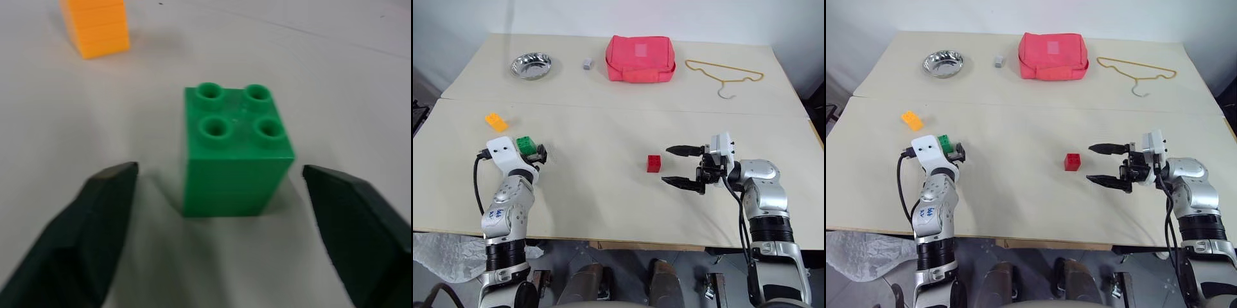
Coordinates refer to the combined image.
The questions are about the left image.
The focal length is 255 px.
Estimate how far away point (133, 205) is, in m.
0.097
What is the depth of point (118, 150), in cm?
11.1
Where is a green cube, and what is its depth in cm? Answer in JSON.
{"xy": [235, 144], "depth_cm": 7.9}
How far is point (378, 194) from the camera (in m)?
0.069
